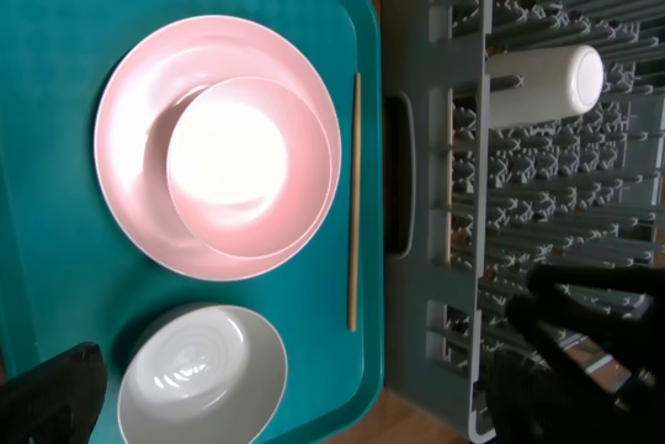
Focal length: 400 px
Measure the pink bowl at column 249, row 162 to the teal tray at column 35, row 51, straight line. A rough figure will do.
15 centimeters.

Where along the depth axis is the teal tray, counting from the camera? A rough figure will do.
24 centimeters.

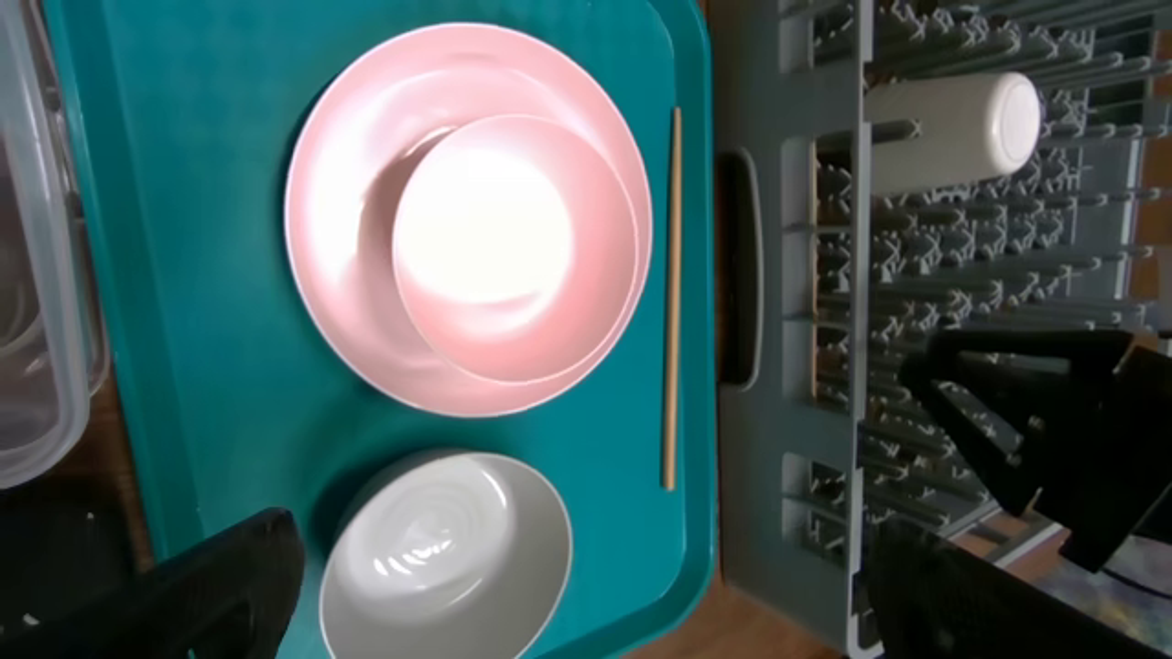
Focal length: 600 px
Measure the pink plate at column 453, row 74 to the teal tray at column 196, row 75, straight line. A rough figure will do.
11 centimeters.

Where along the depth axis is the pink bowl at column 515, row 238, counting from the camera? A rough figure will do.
31 centimeters.

